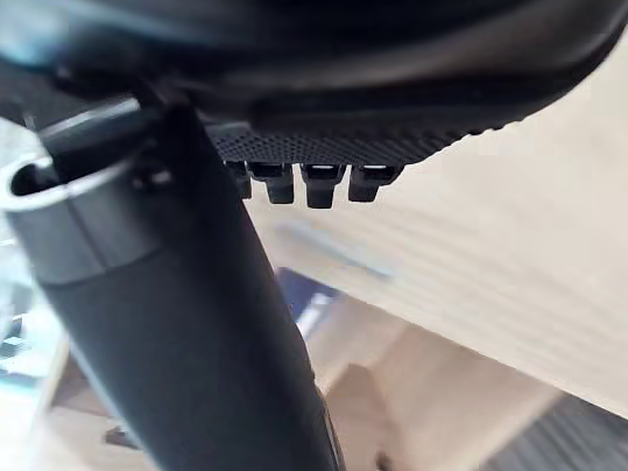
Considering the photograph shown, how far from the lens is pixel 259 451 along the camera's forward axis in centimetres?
7.3

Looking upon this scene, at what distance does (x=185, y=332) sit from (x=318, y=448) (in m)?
0.051

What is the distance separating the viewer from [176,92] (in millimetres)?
53

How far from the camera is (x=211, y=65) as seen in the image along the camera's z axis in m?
0.051

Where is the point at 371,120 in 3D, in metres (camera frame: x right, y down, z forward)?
(0.010, -0.020, 0.062)

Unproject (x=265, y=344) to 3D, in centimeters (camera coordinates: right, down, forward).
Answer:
(-1.0, 2.1, 6.8)

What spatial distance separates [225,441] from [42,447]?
0.594m

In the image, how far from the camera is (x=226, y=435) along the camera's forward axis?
2.64 inches

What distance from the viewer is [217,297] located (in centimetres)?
5.9

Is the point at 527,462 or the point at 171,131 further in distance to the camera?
the point at 527,462

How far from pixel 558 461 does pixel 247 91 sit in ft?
2.699

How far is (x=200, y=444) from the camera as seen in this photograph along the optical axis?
0.218 feet

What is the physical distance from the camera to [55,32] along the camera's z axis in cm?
4.6

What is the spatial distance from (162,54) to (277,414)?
6.8 centimetres

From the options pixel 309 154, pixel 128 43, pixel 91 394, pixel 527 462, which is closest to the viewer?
pixel 128 43

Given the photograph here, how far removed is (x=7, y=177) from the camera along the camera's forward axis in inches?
1.99

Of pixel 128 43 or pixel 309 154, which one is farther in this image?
pixel 309 154

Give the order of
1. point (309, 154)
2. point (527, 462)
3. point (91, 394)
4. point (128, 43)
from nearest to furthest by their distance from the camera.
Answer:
point (128, 43) < point (309, 154) < point (91, 394) < point (527, 462)

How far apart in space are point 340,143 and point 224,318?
4.1 centimetres

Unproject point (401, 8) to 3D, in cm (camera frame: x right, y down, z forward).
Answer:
(1.1, -2.8, 4.6)

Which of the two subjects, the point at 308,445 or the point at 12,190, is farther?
the point at 308,445

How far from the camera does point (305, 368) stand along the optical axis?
8.2cm

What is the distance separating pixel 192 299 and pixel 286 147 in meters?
0.036
